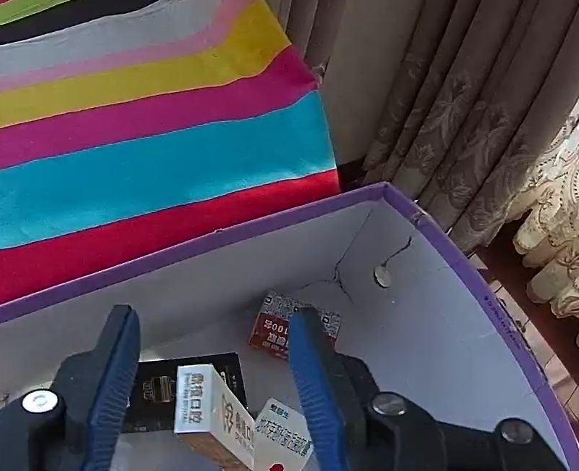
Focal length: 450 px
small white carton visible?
Yes.
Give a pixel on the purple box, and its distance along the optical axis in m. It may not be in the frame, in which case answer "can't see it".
(436, 304), 0.29 m
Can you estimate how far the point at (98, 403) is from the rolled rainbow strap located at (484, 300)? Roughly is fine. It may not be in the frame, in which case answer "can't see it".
can't see it
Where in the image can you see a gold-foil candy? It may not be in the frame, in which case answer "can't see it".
can't see it
